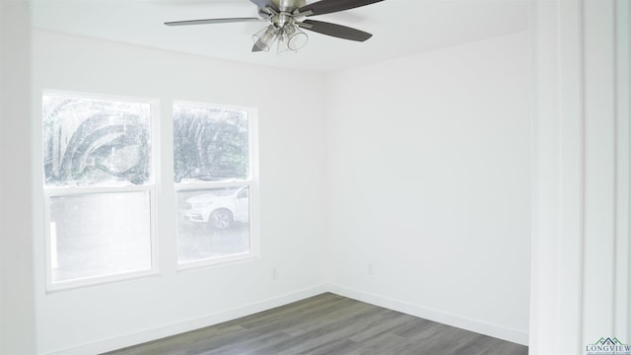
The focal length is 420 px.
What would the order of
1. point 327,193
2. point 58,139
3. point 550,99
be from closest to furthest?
1. point 550,99
2. point 58,139
3. point 327,193

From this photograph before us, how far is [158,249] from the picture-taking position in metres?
3.87

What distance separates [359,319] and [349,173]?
162 centimetres

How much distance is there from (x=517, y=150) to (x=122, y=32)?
3310 mm

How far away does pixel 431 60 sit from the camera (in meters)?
4.07

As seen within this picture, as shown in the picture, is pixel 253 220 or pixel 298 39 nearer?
pixel 298 39

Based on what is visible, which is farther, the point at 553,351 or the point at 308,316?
the point at 308,316

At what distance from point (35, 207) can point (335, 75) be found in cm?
329

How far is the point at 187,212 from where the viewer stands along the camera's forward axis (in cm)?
414

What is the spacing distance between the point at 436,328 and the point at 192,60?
3407 millimetres

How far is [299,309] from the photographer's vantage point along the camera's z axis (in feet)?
15.1

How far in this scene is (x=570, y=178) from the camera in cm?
49

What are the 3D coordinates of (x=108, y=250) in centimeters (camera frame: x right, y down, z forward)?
(-180, 64, 369)

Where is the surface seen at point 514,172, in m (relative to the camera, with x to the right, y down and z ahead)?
(1.68, -0.05, 3.57)

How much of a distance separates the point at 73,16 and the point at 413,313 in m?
3.90

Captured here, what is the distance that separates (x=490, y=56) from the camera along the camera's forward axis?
3662 millimetres

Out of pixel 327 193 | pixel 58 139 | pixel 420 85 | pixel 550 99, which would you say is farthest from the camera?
pixel 327 193

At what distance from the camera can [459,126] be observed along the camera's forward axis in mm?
3906

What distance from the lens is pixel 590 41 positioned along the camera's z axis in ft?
1.57

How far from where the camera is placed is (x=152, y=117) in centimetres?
390

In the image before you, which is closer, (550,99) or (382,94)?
(550,99)

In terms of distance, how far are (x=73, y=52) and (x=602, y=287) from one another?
3816 millimetres

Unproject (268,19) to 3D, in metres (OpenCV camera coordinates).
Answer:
(-0.27, -0.91, 2.43)
